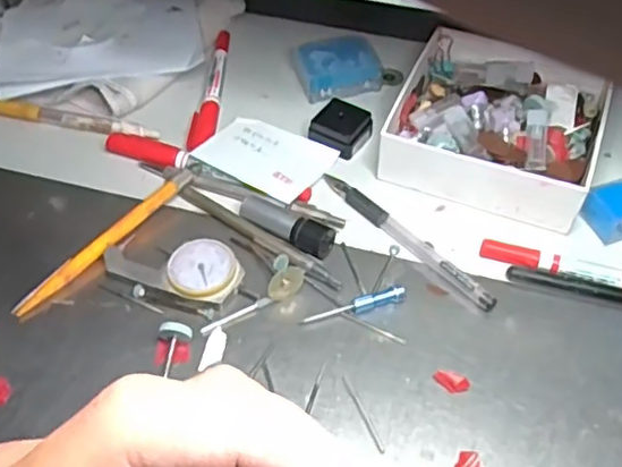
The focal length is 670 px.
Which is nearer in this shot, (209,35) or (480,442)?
(480,442)

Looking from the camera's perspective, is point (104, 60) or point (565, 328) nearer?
point (565, 328)

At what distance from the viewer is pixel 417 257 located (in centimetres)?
39.2

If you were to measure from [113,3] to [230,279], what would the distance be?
27.7 cm

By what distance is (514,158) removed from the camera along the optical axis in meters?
0.411

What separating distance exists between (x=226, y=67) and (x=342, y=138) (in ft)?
0.411

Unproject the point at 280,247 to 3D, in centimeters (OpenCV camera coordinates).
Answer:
(-1.8, 0.8, 38.8)

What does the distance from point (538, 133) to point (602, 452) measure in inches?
7.63

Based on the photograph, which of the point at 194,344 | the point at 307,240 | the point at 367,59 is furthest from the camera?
the point at 367,59

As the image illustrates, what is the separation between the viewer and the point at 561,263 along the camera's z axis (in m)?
0.380

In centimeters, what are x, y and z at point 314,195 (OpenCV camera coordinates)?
(0.2, -2.4, 41.9)

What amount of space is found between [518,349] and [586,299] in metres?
0.053

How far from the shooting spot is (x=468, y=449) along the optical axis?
0.315 meters

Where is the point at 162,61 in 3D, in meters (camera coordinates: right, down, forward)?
(-0.109, -0.126, 0.495)

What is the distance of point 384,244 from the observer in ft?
1.304

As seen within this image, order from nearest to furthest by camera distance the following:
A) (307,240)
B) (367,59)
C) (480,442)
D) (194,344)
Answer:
(480,442) → (194,344) → (307,240) → (367,59)

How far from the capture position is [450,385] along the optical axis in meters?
0.335

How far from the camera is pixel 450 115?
431 mm

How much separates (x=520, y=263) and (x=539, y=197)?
42mm

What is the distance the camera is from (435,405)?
33.1 cm

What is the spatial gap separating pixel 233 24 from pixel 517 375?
35.4 centimetres

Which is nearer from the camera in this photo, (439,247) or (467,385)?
(467,385)

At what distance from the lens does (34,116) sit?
46.9cm
